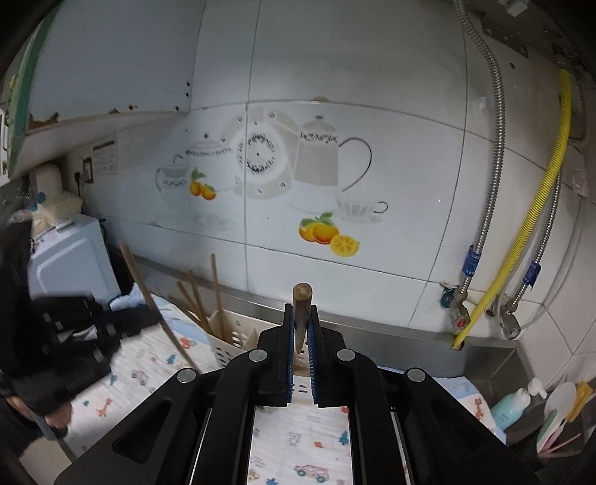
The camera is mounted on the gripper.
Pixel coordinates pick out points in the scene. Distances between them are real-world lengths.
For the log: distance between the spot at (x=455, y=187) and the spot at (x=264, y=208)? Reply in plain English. The direct distance between the spot at (x=455, y=187) and the spot at (x=264, y=208) works out to 30.6 cm.
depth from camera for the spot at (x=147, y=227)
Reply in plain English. From the lens, the spot at (x=147, y=227) is about 48.8 cm away.
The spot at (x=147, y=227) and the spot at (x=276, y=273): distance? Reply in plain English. The distance separating the spot at (x=147, y=227) and the spot at (x=276, y=273) is roughly 36.1 cm.
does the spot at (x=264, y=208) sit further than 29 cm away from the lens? Yes.
